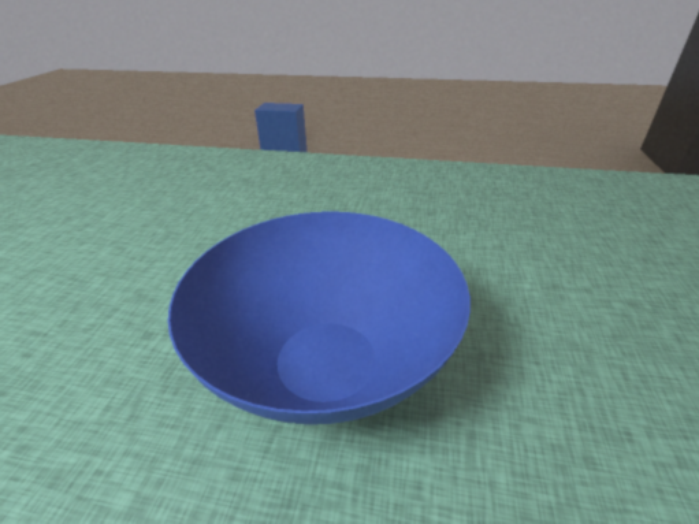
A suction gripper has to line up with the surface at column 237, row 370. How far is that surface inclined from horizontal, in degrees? 47°
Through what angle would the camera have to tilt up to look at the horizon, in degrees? 37°
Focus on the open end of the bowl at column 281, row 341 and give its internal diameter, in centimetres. 18 cm
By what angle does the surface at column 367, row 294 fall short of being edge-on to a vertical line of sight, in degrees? 45°
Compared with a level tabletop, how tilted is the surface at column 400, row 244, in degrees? 67°
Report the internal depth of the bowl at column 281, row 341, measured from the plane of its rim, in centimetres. 7 cm
